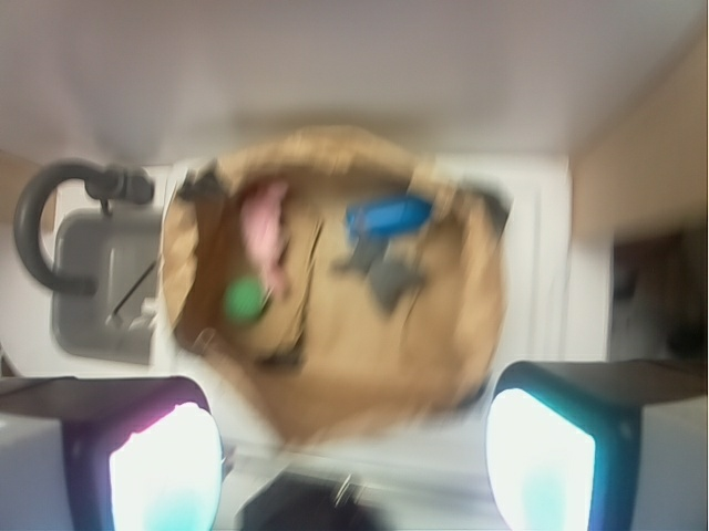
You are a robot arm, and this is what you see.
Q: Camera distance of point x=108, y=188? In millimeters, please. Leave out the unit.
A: 369
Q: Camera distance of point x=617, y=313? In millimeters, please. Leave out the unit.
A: 311
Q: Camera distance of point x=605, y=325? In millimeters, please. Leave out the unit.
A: 313
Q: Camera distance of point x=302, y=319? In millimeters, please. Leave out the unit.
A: 359
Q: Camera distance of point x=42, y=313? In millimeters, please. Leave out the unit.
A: 422
